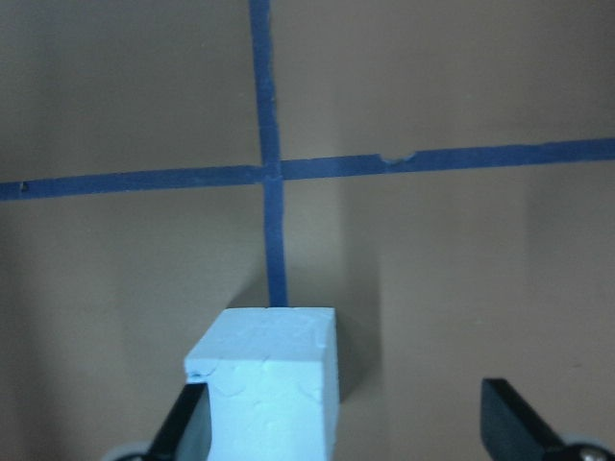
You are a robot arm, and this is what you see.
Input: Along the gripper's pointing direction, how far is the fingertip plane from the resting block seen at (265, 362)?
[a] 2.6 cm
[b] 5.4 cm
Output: [a] 2.6 cm
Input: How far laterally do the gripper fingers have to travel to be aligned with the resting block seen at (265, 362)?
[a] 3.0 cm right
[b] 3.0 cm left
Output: [b] 3.0 cm left
